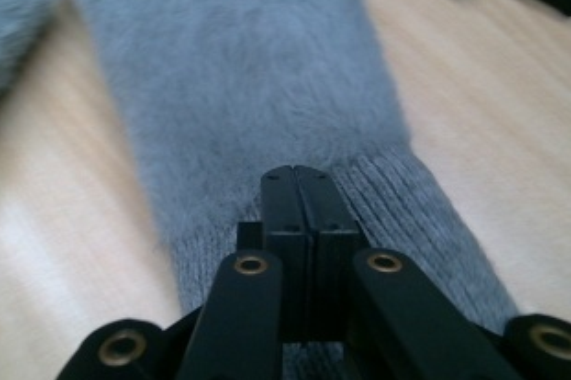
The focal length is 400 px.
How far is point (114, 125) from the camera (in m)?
0.146
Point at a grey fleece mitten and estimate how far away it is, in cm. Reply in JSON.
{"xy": [248, 79], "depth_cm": 12.7}
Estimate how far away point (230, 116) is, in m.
0.120
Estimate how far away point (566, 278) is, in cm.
13.1
